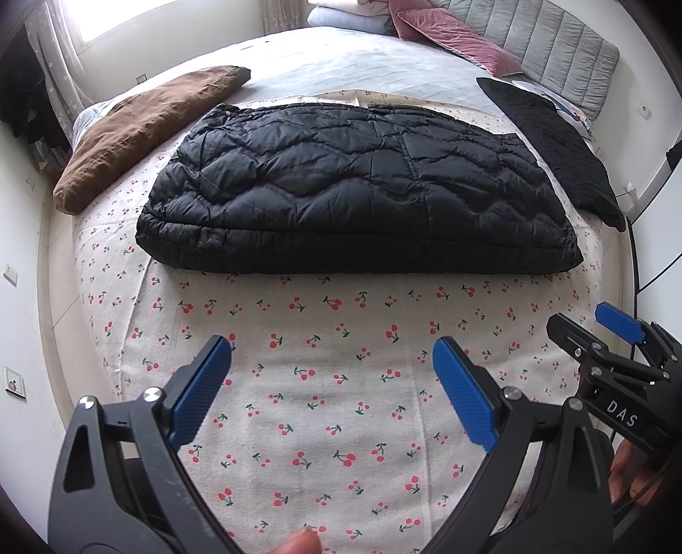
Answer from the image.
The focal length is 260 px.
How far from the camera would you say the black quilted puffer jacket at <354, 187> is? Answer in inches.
8.4
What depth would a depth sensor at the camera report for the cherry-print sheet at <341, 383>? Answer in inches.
7.9
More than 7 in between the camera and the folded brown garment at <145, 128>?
yep
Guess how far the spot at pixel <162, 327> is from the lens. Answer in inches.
8.5
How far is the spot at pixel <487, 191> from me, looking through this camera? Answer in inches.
8.8
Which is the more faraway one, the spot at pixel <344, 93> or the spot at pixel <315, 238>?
spot at pixel <344, 93>
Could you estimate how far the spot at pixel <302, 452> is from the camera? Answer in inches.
6.7
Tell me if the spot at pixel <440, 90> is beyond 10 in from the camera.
yep
